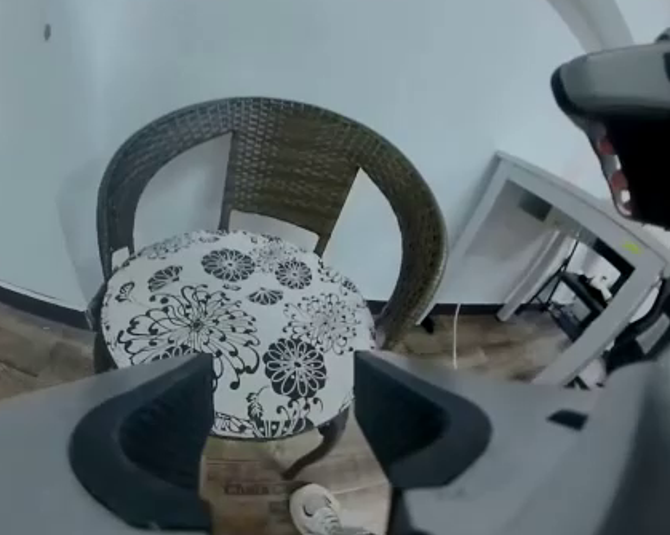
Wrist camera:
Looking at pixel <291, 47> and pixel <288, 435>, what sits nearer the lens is pixel <288, 435>.
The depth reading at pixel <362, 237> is 75.6 cm.
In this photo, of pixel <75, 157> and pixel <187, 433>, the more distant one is pixel <75, 157>.
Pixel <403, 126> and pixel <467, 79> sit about 24.0 cm from each other.
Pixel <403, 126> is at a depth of 55.7 cm.
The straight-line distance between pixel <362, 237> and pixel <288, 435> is 60.8 cm.
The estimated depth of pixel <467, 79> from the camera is 51.3 cm.
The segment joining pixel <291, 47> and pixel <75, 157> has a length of 52.3 cm.
